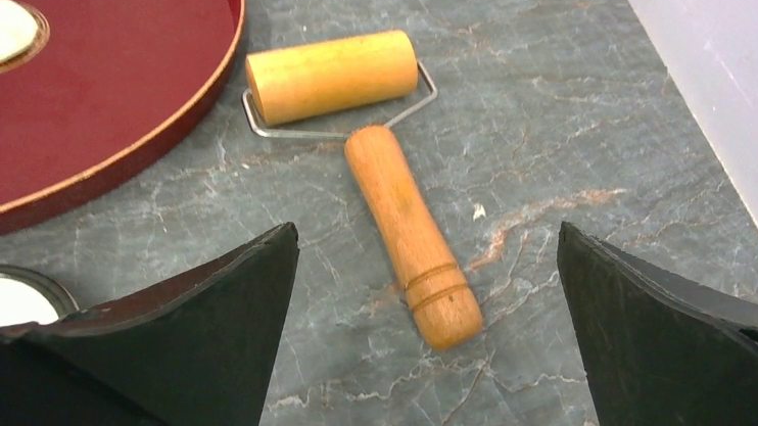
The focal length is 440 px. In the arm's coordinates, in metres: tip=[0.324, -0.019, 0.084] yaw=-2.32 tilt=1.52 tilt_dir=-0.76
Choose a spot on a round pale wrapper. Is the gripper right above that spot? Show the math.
Round pale wrapper: at (26, 33)
Spot straight below the gripper: (405, 298)
Gap right in the picture ≈ -0.232 m
Gap up in the picture ≈ 0.150 m
Picture right, in the arm's axes = (cos(yaw), sin(yaw)) = (cos(-2.32), sin(-2.32)) = (-0.681, -0.732)
Picture up, in the arm's axes = (-sin(yaw), cos(yaw)) = (0.732, -0.681)
Move = gap right × picture right + gap up × picture up = -0.232 × (-0.681, -0.732) + 0.150 × (0.732, -0.681) = (0.268, 0.068) m
Target = tip + move = (0.324, -0.019) + (0.268, 0.068) = (0.592, 0.049) m
Length of the move = √(0.268² + 0.068²) = 0.276 m
Lined up (within 0.02 m)? 0.276 ≥ 0.02, so no
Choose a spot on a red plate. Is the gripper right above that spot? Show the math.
Red plate: at (109, 93)
Spot straight below the gripper: (405, 298)
Gap right in the picture ≈ -0.174 m
Gap up in the picture ≈ 0.113 m
Picture right, in the arm's axes = (cos(yaw), sin(yaw)) = (cos(-2.32), sin(-2.32)) = (-0.681, -0.732)
Picture up, in the arm's axes = (-sin(yaw), cos(yaw)) = (0.732, -0.681)
Move = gap right × picture right + gap up × picture up = -0.174 × (-0.681, -0.732) + 0.113 × (0.732, -0.681) = (0.201, 0.050) m
Target = tip + move = (0.324, -0.019) + (0.201, 0.050) = (0.525, 0.031) m
Length of the move = √(0.201² + 0.050²) = 0.207 m
Lined up (within 0.02 m)? 0.207 ≥ 0.02, so no
